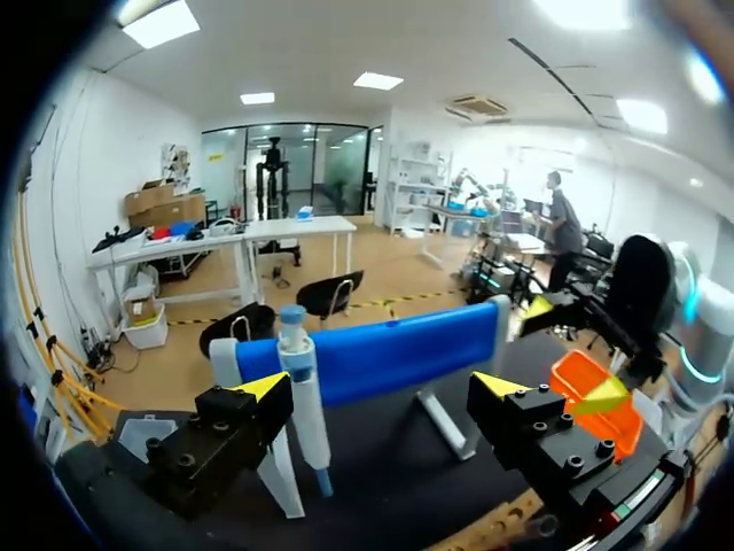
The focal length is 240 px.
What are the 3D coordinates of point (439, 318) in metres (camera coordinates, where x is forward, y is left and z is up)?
(0.225, -0.058, -0.029)

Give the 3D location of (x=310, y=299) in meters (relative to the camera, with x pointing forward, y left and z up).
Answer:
(1.345, 0.387, -0.066)

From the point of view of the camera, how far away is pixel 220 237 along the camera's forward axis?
53.95 inches

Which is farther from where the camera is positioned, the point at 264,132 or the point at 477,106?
the point at 264,132

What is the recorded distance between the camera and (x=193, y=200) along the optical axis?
222.4 cm

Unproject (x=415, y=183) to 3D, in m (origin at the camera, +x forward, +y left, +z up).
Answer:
(4.356, -0.714, 2.008)

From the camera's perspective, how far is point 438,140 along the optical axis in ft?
13.889

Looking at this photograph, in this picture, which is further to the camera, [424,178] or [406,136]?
[424,178]

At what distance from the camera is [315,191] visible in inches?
208.01

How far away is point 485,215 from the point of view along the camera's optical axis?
286.3 centimetres

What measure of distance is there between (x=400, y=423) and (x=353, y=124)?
5988 mm

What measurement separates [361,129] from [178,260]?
481.3 cm

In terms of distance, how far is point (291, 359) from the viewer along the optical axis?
143 mm

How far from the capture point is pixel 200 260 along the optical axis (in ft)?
9.228

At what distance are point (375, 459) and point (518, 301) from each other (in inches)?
99.96

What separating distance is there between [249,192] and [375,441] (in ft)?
18.470

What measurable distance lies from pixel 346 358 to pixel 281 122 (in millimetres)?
5905

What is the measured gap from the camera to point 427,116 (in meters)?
3.920

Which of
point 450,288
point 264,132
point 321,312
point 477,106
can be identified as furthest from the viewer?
point 264,132

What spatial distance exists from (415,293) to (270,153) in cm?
232.0

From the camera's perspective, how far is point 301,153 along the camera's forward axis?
473.7 cm

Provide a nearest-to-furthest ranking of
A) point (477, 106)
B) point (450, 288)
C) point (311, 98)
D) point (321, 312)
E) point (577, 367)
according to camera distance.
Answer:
point (577, 367)
point (321, 312)
point (450, 288)
point (477, 106)
point (311, 98)
